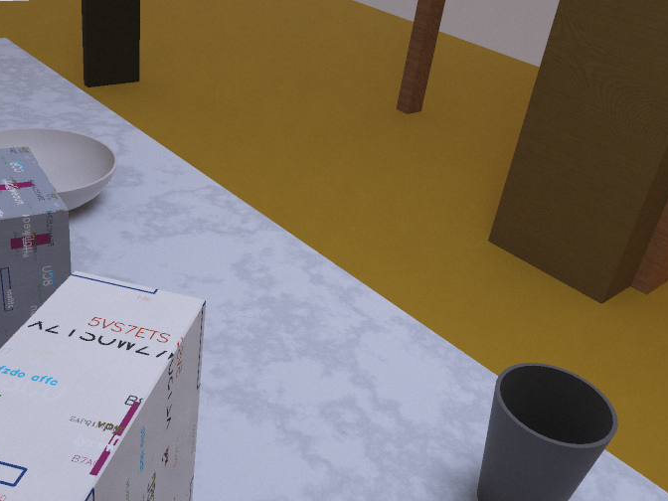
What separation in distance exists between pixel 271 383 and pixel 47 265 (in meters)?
0.211

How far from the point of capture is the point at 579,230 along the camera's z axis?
241.8cm

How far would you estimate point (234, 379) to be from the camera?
1.871 feet

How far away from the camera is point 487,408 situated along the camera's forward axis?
58.7cm

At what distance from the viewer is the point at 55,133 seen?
819 millimetres

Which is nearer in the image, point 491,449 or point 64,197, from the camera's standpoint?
point 491,449

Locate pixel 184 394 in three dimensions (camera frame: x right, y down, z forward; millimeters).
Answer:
(-61, 58, 289)

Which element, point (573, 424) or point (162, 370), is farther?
point (573, 424)

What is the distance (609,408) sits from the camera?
461mm

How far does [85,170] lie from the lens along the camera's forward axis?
2.657ft

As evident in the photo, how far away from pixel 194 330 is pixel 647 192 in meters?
2.198

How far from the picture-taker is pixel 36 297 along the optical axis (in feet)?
1.451

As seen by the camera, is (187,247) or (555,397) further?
(187,247)

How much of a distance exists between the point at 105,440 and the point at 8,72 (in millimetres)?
1030

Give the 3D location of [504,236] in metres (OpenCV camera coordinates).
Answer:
(0.630, -0.053, 2.644)

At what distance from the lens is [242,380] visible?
57.1 centimetres

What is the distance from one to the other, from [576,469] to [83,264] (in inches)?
18.51

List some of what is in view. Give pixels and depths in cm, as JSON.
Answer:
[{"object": "cup", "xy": [553, 416], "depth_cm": 49.9}]
